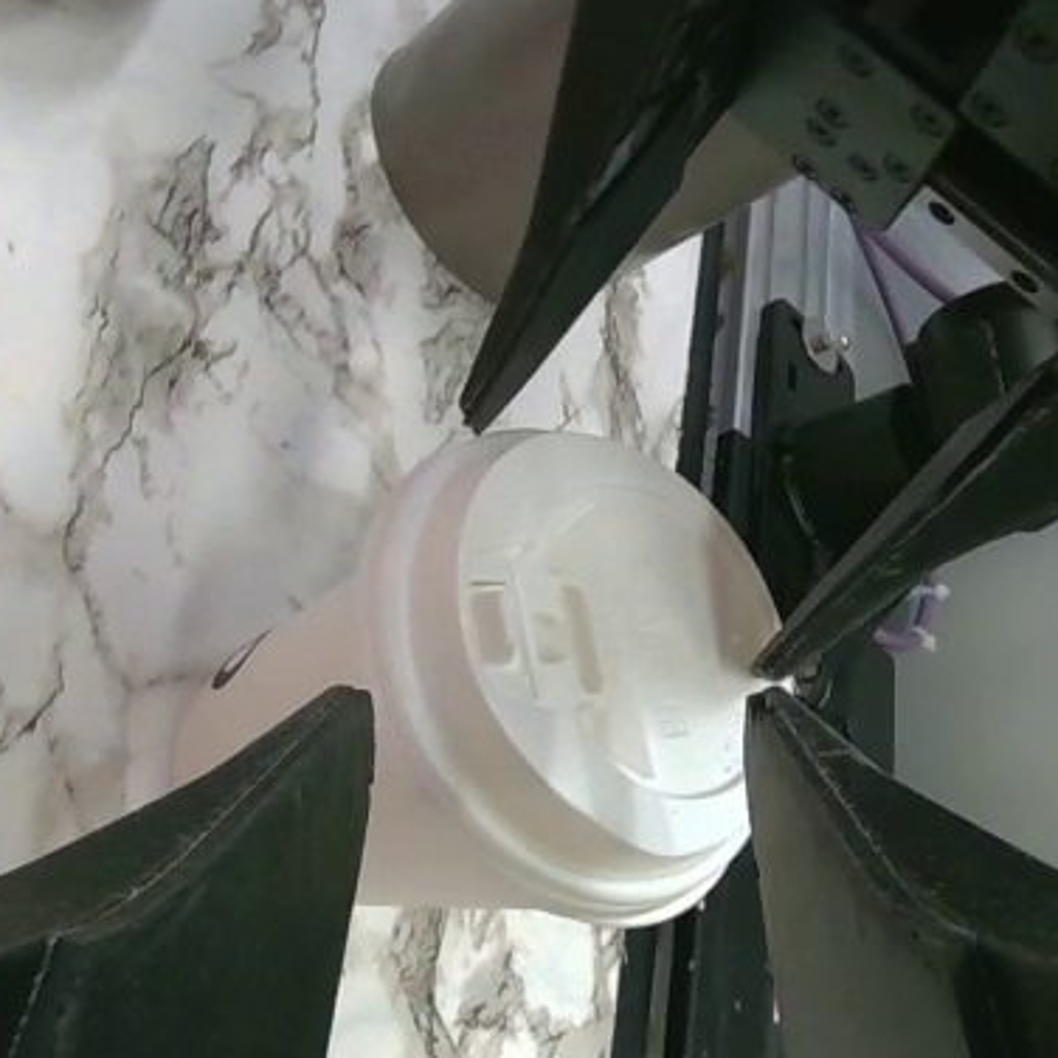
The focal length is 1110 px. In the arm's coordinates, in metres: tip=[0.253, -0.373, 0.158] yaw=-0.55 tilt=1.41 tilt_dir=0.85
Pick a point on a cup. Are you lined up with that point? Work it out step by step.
Cup: pixel (541, 662)
Going straight down, the gripper lands at: (432, 756)
Gap right in the image: about 0.013 m
Gap up in the image: about 0.016 m
Image right, in the arm's axes = (cos(yaw), sin(yaw)) = (cos(-0.55), sin(-0.55)) = (0.853, -0.523)
Image up, in the arm's axes = (-sin(yaw), cos(yaw)) = (0.523, 0.853)
Move = gap right * image right + gap up * image up = 0.013 * (0.853, -0.523) + 0.016 * (0.523, 0.853) = (0.019, 0.007) m
New position = tip + move = (0.253, -0.373) + (0.019, 0.007) = (0.272, -0.366) m
Distance to move = sqrt(0.019^2 + 0.007^2) = 0.02025 m
Lined up (within 0.02 m)? 0.02025 >= 0.02, so no
